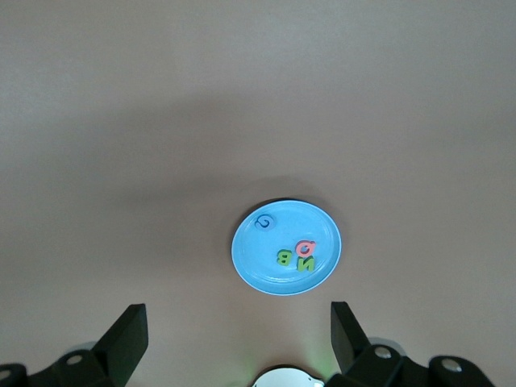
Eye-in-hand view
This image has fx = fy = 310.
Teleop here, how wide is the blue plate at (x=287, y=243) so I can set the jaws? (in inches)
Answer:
8 in
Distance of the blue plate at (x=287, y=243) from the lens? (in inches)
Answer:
23 in
